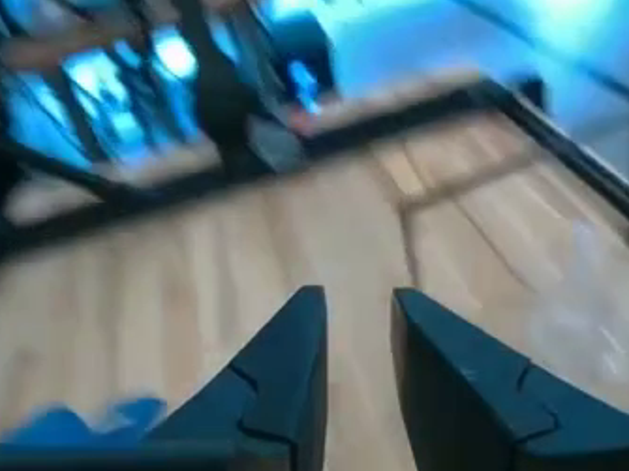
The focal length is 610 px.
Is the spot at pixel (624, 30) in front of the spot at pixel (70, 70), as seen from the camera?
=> no
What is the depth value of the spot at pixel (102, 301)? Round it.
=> approximately 0.7 m
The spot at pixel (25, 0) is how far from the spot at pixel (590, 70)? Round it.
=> approximately 2.3 m
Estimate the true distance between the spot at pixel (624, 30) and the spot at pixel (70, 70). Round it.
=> approximately 2.5 m
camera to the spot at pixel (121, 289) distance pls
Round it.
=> approximately 0.7 m
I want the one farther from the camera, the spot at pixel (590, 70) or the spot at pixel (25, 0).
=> the spot at pixel (590, 70)
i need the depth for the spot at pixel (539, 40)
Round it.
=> approximately 3.0 m
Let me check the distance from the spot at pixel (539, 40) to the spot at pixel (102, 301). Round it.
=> approximately 2.8 m
